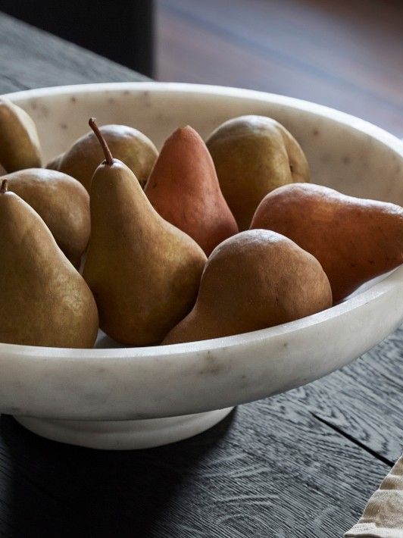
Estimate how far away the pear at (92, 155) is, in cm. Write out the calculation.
Endpoints: (46, 165), (156, 159)
Real size ≈ 6.2 cm
Size in the image = √((156 - 46)² + (165 - 159)²) = 110 px
Focal length ≈ 1900 px
Depth = focal length · real size / size in the image = 1900 · 6.2 / 110 = 107.1 cm
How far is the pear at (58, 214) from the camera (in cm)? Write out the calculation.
Endpoints: (0, 177), (79, 265)
Real size ≈ 6.4 cm
Size in the image = √((79 - 0)² + (265 - 177)²) = 118 px
Depth = focal length · real size / size in the image = 1900 · 6.4 / 118 = 103.1 cm
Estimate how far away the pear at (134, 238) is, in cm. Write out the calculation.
Endpoints: (91, 118), (156, 344)
Real size ≈ 12.1 cm
Size in the image = √((156 - 91)² + (344 - 118)²) = 235 px
Depth = focal length · real size / size in the image = 1900 · 12.1 / 235 = 97.8 cm
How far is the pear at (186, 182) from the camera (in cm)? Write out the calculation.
Endpoints: (165, 141), (217, 246)
Real size ≈ 6.4 cm
Size in the image = √((217 - 165)² + (246 - 141)²) = 117 px
Depth = focal length · real size / size in the image = 1900 · 6.4 / 117 = 103.9 cm
